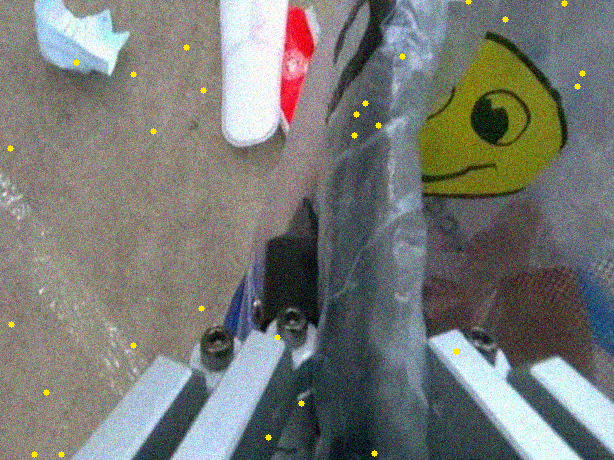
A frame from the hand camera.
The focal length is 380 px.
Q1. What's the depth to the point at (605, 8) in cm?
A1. 13.2 cm.

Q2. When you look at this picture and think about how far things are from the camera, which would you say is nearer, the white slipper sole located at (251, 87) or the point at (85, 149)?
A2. The point at (85, 149).

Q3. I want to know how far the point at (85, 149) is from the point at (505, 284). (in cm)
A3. 48.5 cm.

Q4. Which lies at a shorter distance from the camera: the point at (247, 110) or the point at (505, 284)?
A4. The point at (505, 284).

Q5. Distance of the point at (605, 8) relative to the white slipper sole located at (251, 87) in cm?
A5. 47.3 cm.

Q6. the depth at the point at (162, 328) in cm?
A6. 44.1 cm.

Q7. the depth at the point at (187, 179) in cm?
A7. 50.5 cm.

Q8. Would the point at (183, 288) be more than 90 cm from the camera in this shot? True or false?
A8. False.

